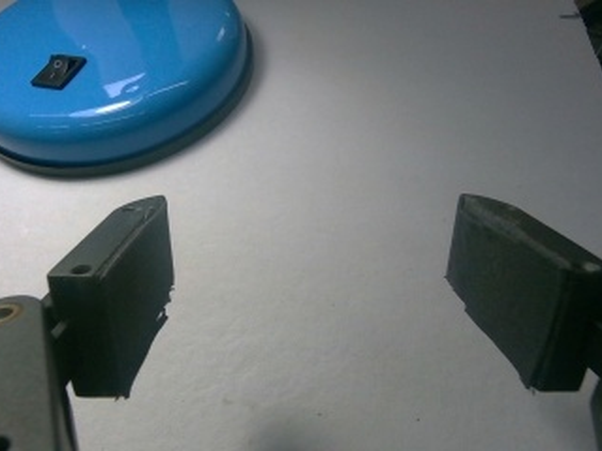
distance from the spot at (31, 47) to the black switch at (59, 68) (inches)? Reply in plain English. A straight line from the spot at (31, 47) to the black switch at (59, 68) would be 1.1 in long.
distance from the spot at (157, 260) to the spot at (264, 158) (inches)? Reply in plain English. A straight line from the spot at (157, 260) to the spot at (264, 158) would be 3.8 in long.
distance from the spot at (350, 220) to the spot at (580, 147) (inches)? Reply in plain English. A straight line from the spot at (350, 220) to the spot at (580, 147) would be 4.1 in long.
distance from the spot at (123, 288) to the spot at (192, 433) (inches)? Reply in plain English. A straight line from the spot at (123, 288) to the spot at (192, 433) would be 2.6 in long.
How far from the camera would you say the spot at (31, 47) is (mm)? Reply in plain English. The distance from the camera to the spot at (31, 47) is 183 mm.
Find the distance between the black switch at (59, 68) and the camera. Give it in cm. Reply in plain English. Looking through the camera, the black switch at (59, 68) is about 17.1 cm away.
